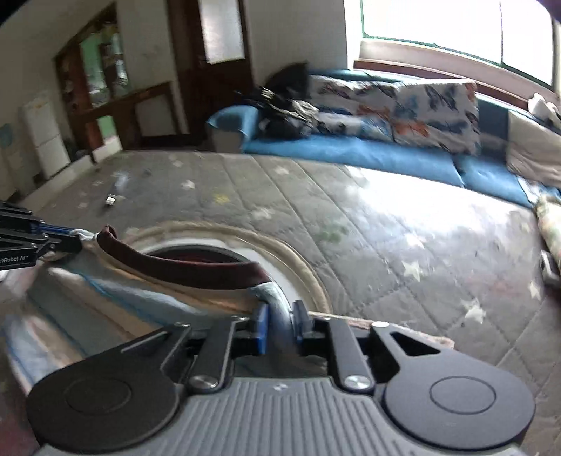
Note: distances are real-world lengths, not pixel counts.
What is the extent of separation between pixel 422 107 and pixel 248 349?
1704 millimetres

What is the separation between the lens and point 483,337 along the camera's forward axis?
0.16 metres

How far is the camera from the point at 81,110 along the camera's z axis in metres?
3.04

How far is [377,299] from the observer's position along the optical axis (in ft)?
0.67

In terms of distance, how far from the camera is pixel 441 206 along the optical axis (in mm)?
292

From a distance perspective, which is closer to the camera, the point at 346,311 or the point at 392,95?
the point at 346,311

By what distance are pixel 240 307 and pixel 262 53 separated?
2152 millimetres

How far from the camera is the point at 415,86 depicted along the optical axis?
1.23 m

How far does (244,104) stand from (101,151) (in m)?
3.20

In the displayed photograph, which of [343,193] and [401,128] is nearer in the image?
[343,193]

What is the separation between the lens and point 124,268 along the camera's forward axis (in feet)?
0.58

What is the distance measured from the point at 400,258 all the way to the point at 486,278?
99 mm

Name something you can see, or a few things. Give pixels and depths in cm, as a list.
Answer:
- towel (140, 291): 16.3 cm

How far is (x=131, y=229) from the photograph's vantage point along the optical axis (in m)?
0.31

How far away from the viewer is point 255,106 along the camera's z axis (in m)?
1.35

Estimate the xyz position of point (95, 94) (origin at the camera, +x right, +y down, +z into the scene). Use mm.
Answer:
(-3281, -2618, 3186)

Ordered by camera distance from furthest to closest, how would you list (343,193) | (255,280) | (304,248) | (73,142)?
1. (73,142)
2. (343,193)
3. (304,248)
4. (255,280)

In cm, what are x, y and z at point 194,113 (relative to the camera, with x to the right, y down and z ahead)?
(-89.3, -133.8, 236.7)
